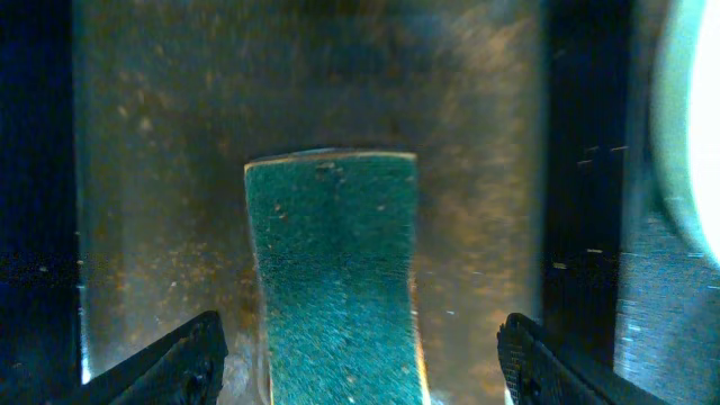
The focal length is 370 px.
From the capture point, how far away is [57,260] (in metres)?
0.120

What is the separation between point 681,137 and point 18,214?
0.763ft

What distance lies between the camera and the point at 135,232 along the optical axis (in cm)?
13.2

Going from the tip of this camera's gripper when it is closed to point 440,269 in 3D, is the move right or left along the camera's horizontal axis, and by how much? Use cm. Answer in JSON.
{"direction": "right", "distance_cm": 3.1}

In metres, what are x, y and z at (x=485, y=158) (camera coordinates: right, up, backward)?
(0.048, 0.018, -0.144)

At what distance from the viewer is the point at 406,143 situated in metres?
0.140

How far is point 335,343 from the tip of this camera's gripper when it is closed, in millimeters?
21

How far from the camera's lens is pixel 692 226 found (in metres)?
0.146

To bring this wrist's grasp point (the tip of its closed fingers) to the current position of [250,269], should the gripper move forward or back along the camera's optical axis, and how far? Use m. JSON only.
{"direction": "forward", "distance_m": 0.042}

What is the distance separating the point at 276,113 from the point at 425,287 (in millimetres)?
88

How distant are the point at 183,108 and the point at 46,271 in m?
0.069

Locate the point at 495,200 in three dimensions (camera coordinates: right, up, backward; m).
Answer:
(0.053, 0.001, -0.145)

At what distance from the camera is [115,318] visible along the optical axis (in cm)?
13.3

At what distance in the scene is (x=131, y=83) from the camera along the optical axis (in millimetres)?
129

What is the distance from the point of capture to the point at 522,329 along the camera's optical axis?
8.2 centimetres

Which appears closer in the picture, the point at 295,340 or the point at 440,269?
the point at 295,340

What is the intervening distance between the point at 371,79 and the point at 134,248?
10.8 centimetres

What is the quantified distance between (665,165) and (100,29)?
223 millimetres

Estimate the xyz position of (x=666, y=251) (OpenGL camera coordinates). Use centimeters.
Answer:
(12.9, -2.0, -15.3)

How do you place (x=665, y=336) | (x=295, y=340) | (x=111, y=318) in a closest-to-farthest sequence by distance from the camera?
(x=295, y=340) < (x=111, y=318) < (x=665, y=336)

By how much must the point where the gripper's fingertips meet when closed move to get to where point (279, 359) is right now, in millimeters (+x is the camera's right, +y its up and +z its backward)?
(-25, -14, -17)

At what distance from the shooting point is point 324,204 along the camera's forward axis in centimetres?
10.9

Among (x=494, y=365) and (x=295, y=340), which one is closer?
(x=295, y=340)

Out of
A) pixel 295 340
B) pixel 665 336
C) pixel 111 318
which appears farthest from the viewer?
pixel 665 336

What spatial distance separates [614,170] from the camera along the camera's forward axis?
0.487 feet

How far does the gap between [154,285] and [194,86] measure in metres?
0.074

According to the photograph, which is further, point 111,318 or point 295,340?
point 111,318
